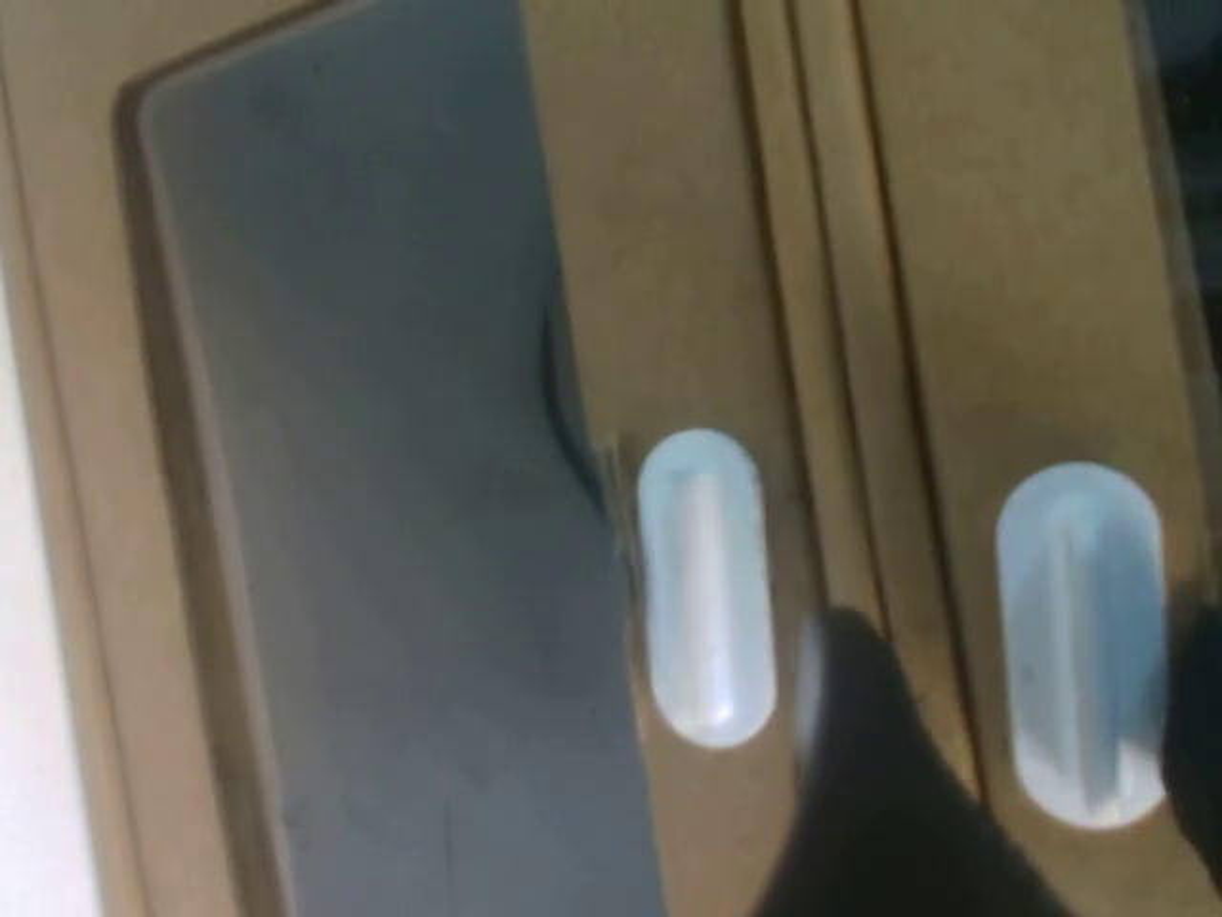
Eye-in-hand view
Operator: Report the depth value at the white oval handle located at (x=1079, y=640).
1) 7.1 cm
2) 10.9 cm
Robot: 2)
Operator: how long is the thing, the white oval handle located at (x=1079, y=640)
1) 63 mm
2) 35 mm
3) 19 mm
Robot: 2)
